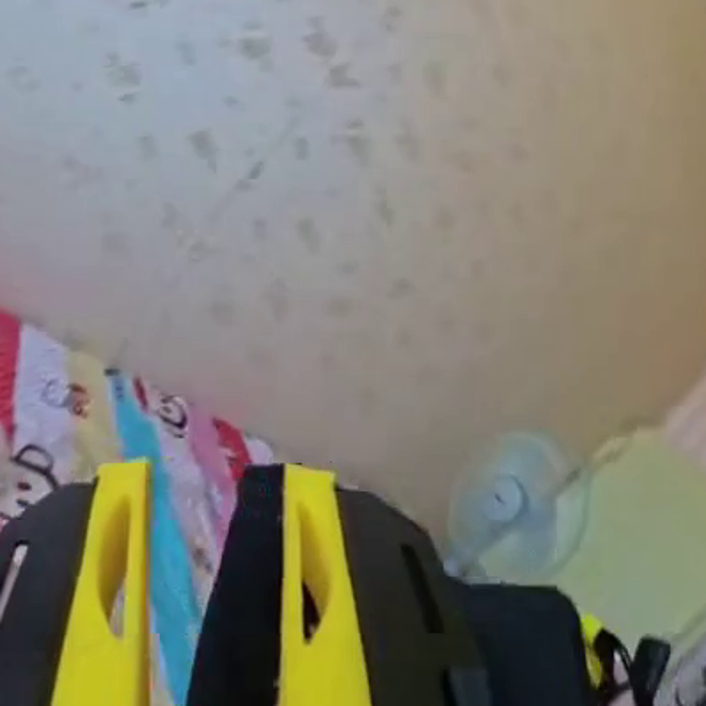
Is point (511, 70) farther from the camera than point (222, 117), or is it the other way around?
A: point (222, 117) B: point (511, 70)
B: point (511, 70)
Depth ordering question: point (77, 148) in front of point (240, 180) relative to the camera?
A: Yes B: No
A: Yes
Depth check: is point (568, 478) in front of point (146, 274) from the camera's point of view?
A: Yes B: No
B: No
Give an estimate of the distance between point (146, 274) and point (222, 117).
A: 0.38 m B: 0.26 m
A: 0.38 m
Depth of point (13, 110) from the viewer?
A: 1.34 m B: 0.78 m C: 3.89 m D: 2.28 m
B: 0.78 m
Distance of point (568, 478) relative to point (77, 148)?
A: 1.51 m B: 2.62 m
A: 1.51 m
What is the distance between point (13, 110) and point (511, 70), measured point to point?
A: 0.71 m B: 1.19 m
B: 1.19 m
